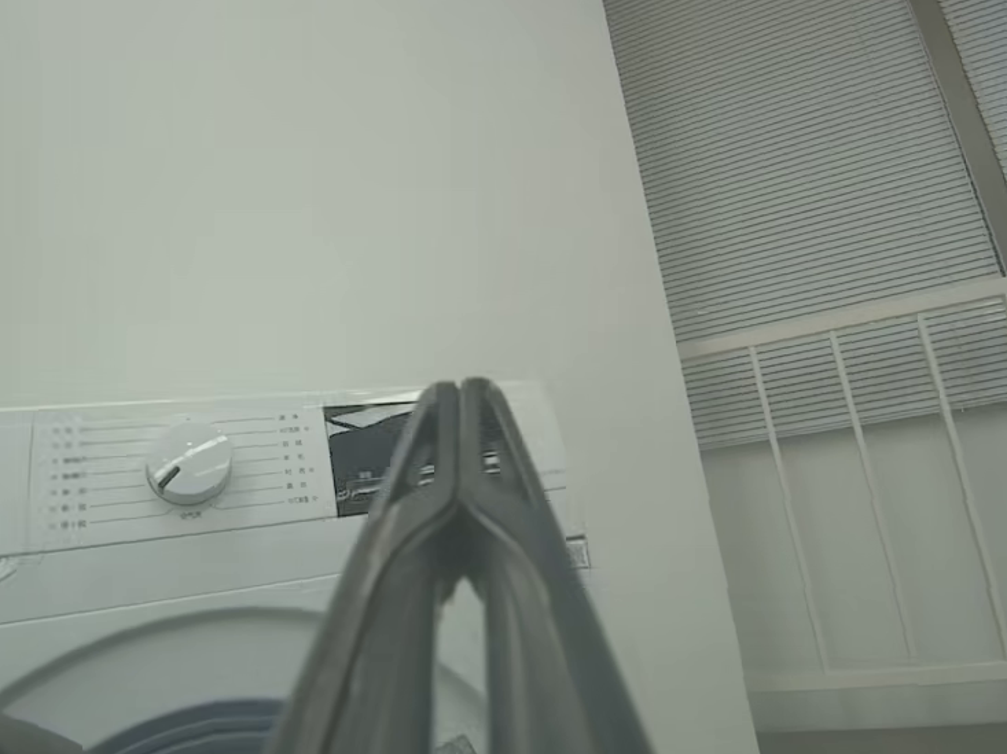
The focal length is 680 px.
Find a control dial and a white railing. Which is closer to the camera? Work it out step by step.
Control dial: pixel (194, 449), depth ≈ 46.2 cm
White railing: pixel (914, 308), depth ≈ 149.4 cm
Depths: 46.2 < 149.4
Answer: control dial
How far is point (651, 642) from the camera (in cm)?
120.3
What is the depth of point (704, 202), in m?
1.73
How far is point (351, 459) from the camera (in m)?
0.51
